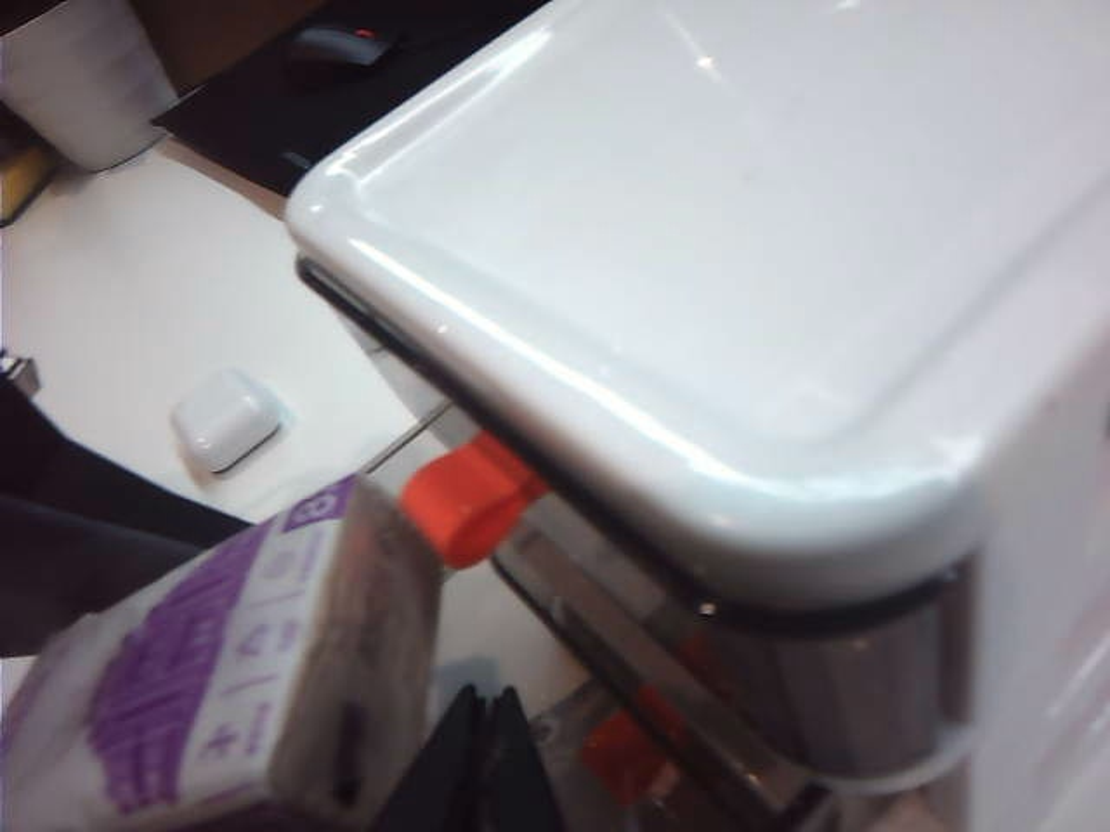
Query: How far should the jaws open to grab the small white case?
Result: around 4.8 cm
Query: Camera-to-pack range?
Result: around 10.4 cm
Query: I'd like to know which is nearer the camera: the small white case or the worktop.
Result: the small white case
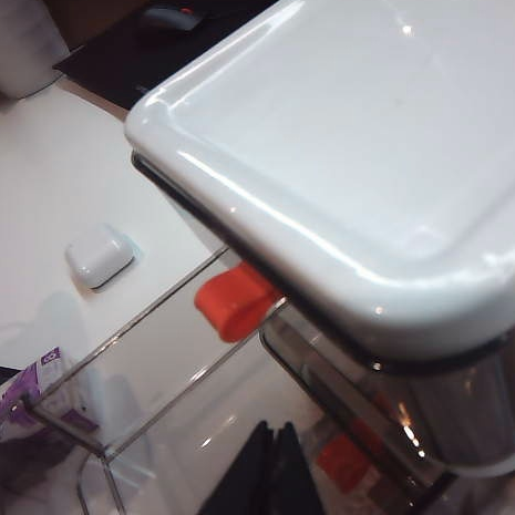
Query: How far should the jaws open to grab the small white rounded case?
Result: around 4.7 cm
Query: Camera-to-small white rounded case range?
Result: around 36.9 cm
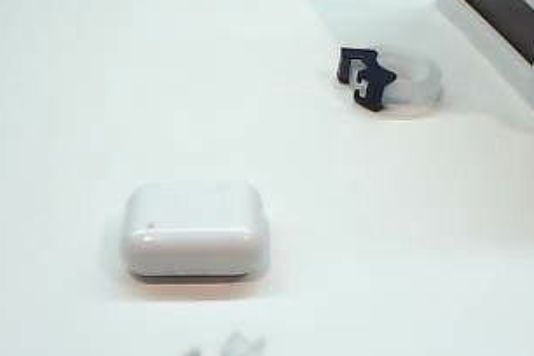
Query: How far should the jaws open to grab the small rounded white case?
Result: around 3.9 cm
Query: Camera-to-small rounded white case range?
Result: around 30.3 cm
